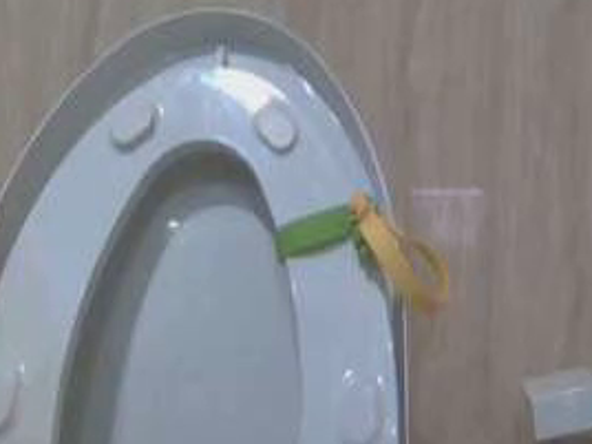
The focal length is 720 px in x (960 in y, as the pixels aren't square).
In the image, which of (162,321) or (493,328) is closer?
(162,321)

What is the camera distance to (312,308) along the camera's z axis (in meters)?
0.615

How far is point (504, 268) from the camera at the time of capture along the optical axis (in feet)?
3.077

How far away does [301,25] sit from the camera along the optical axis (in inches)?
38.43

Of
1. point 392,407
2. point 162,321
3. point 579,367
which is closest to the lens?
point 392,407

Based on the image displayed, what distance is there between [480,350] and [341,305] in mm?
398

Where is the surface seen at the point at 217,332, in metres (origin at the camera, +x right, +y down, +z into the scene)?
(-0.070, 0.078, 0.684)

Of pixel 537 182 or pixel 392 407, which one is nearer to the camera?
pixel 392 407

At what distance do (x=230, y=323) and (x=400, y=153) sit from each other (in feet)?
1.223

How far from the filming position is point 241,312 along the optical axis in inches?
26.86

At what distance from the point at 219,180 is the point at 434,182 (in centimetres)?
36.1

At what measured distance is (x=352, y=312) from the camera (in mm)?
608

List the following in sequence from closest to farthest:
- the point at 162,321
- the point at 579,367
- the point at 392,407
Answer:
the point at 392,407 < the point at 162,321 < the point at 579,367

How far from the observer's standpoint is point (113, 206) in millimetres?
681

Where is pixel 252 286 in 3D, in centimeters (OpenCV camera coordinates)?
(-3.8, 4.6, 68.4)

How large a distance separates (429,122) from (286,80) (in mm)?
323

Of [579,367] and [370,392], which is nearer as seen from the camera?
[370,392]

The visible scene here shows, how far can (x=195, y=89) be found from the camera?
70.1cm

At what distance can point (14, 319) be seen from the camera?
2.175 feet

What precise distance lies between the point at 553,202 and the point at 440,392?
0.247 metres

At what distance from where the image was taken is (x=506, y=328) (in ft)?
3.068

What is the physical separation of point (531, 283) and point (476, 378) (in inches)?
4.84

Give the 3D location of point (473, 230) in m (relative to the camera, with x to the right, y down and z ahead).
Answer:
(0.241, 0.009, 0.946)
